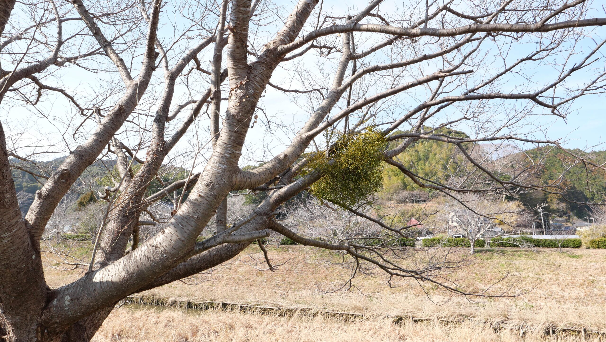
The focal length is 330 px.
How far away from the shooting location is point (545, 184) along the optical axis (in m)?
3.61

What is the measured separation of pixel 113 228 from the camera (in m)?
3.22

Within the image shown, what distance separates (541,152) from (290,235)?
3067mm

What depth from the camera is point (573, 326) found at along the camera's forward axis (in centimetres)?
750

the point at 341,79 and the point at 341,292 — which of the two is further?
the point at 341,292

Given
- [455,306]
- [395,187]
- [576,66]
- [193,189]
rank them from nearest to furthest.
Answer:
[193,189] → [576,66] → [455,306] → [395,187]

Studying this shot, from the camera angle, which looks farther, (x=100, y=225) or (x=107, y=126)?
(x=107, y=126)

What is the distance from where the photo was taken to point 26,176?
34.4 feet

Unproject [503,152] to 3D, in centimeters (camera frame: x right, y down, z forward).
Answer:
(244, -23, 403)

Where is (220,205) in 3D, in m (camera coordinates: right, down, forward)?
(-0.87, 0.37, 3.52)

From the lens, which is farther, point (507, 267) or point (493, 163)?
point (507, 267)

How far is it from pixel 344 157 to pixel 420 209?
15679 millimetres

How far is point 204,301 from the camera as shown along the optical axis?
10562 millimetres

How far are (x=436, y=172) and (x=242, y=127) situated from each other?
6082mm

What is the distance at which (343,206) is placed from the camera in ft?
11.6

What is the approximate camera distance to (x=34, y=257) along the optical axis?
2.23 meters

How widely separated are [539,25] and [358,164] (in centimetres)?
178

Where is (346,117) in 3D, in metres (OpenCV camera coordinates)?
(0.58, -0.71, 4.38)

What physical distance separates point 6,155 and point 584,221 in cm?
4539

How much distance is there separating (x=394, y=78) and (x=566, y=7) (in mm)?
3307

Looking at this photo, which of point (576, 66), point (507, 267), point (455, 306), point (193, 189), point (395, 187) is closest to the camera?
point (193, 189)

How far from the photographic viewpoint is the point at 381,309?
9.18m

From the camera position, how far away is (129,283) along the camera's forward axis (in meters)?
2.02
